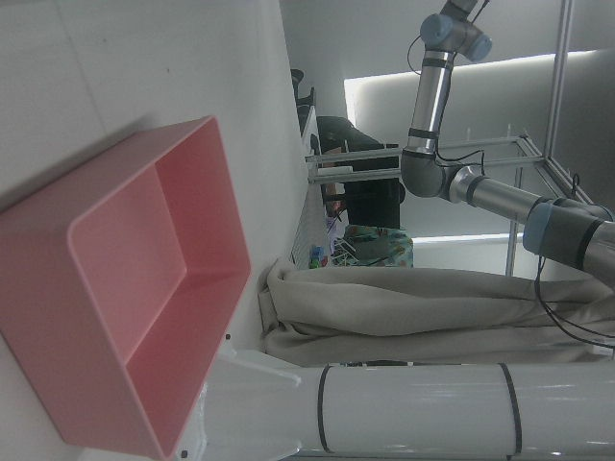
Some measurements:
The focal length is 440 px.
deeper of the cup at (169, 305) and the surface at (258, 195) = cup not found
the surface at (437, 84) z distance from camera = 1188 millimetres
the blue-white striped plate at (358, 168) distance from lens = no blue-white striped plate in view
the surface at (562, 376) distance from lens = 603 millimetres
pink box (x, y) = (144, 287)
